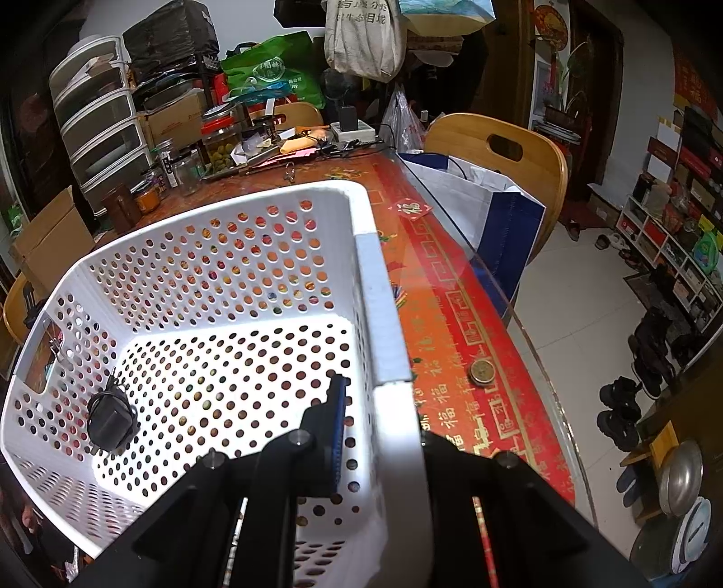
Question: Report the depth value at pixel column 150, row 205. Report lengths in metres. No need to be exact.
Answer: 0.52 metres

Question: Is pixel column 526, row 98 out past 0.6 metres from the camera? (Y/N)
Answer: Y

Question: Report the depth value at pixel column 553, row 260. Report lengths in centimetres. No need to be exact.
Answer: 147 centimetres

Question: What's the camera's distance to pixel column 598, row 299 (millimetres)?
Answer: 1234 millimetres

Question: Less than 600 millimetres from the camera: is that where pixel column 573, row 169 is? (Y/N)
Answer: N

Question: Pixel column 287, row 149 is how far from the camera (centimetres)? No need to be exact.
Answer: 55 centimetres

